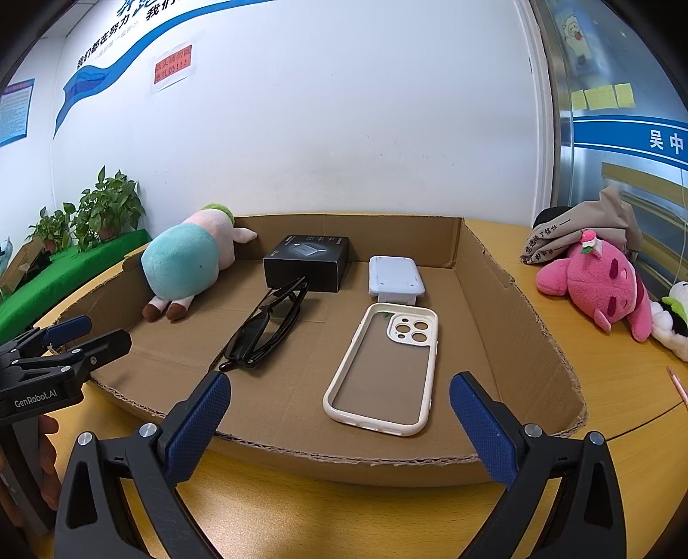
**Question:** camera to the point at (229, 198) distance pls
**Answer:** 0.868m

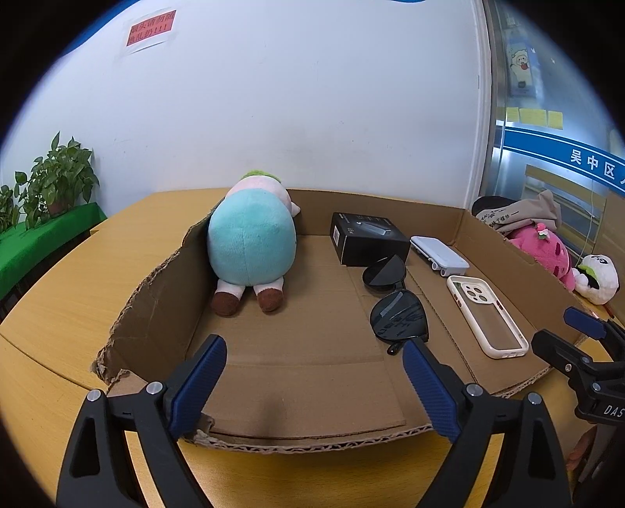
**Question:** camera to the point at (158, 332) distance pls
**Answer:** 0.136m

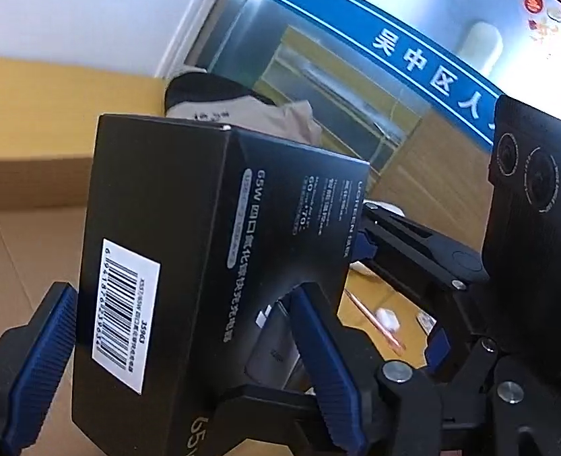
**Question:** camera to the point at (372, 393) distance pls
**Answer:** 0.083m

